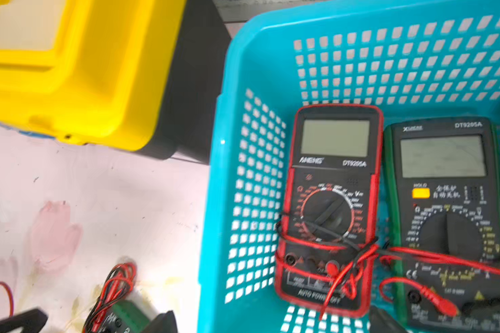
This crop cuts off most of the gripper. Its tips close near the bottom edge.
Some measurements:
distance left right from fingers to the red multimeter @ [329, 205]?
Options: right 55 mm | left 55 mm
Answer:
right 55 mm
What's the distance from the claw tips to the dark green multimeter @ [450, 223]?
Options: 733 mm | 356 mm | 173 mm | 1508 mm
Answer:
173 mm
how far do the fingers have to go forward to get to the red multimeter @ [329, 205]
Options: 362 mm | 122 mm | 210 mm
Answer:
122 mm
